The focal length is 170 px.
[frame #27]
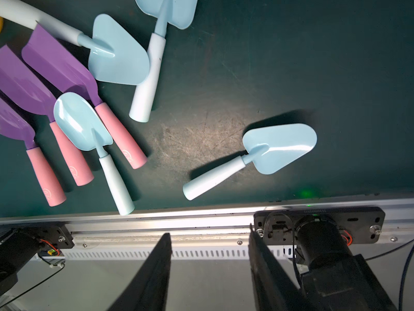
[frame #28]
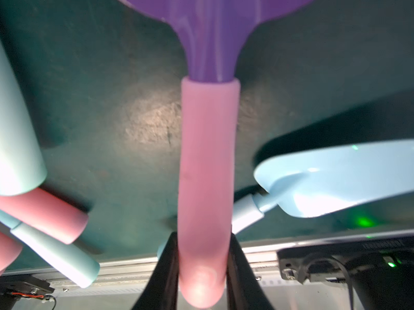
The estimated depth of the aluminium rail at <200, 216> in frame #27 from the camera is 33.3 centimetres.
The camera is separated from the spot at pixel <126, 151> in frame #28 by 11.7 centimetres.
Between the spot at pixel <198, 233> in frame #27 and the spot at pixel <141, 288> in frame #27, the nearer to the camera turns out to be the spot at pixel <141, 288> in frame #27.
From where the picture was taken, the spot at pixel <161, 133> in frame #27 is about 26.7 centimetres away.
